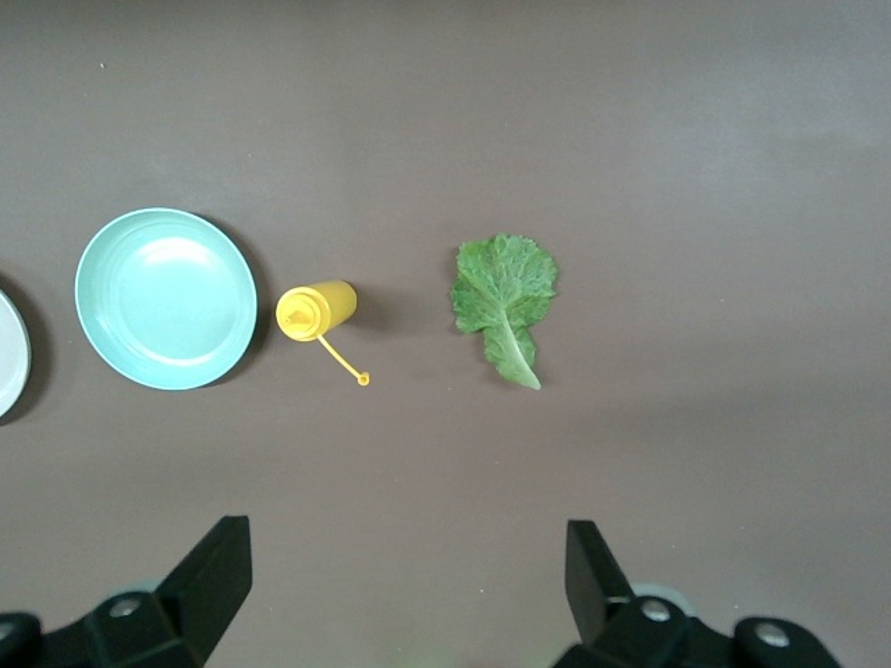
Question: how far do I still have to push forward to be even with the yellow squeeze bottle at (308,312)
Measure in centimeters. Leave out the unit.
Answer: 30.2

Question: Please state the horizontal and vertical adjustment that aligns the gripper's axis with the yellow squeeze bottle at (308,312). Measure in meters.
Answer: 0.106 left and 0.046 up

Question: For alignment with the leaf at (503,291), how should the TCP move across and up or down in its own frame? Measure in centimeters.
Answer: 7.4 right and 5.9 up

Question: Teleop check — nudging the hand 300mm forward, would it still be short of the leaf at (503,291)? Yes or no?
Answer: Yes

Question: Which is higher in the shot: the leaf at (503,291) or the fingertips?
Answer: The leaf at (503,291)

